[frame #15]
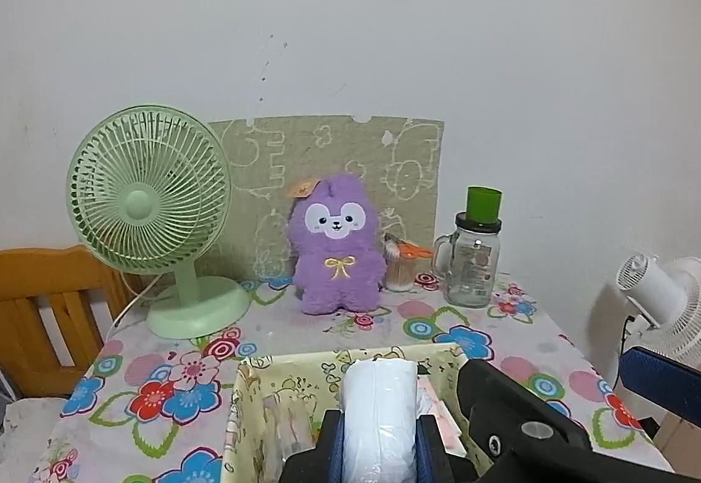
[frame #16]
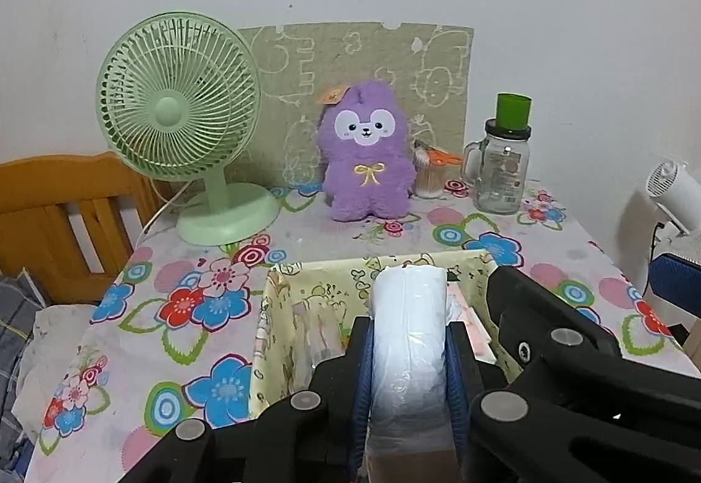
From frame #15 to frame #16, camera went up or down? down
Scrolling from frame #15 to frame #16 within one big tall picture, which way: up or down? down
